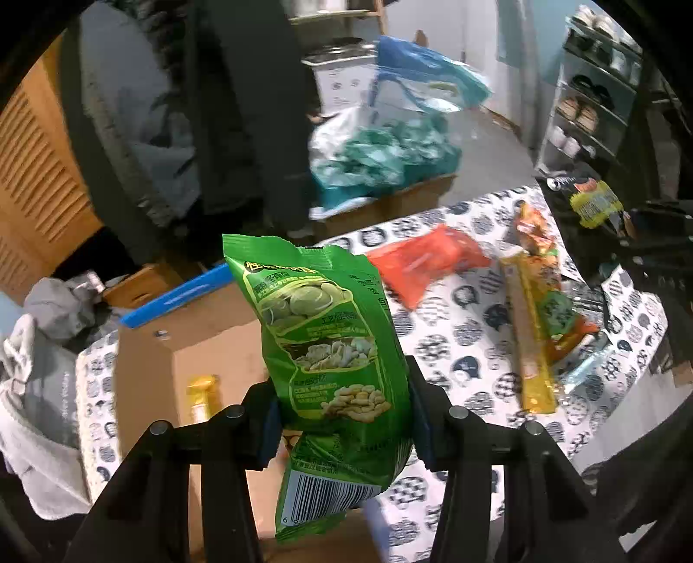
Between the spot at [296, 406] and the spot at [228, 208], which is at greater depth? Tell me briefly. Probably the spot at [228, 208].
The spot at [541, 420] or the spot at [382, 401], farther from camera? Answer in a sentence. That would be the spot at [541, 420].
Are the camera and the spot at [275, 352] separated by more than 4 cm? Reply YES or NO. YES
